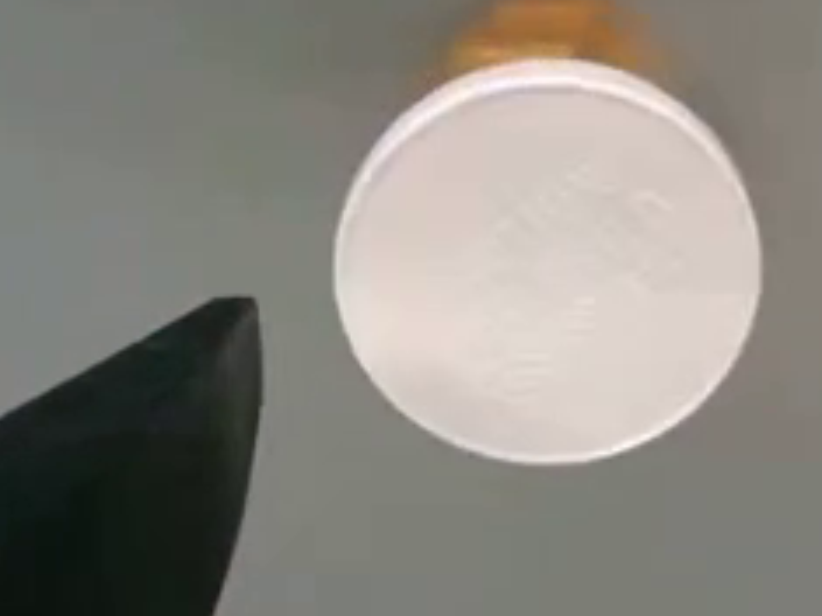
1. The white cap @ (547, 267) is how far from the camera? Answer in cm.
Approximately 11.2 centimeters.
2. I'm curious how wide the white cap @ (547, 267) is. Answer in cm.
Approximately 4.3 centimeters.
